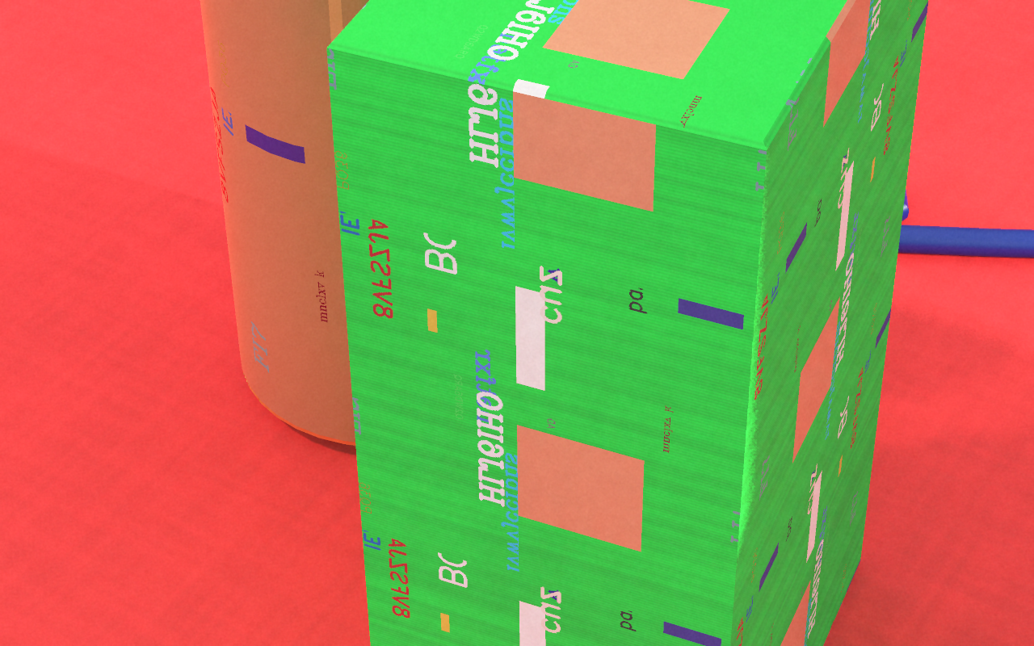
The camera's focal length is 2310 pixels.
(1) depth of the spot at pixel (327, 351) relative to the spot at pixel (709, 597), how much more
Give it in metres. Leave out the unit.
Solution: 0.116
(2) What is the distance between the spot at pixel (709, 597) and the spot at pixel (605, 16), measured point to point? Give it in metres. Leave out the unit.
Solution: 0.092
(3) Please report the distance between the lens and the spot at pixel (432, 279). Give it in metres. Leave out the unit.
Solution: 0.334
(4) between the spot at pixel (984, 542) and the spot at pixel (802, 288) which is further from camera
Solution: spot at pixel (984, 542)
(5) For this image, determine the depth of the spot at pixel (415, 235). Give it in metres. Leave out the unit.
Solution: 0.330
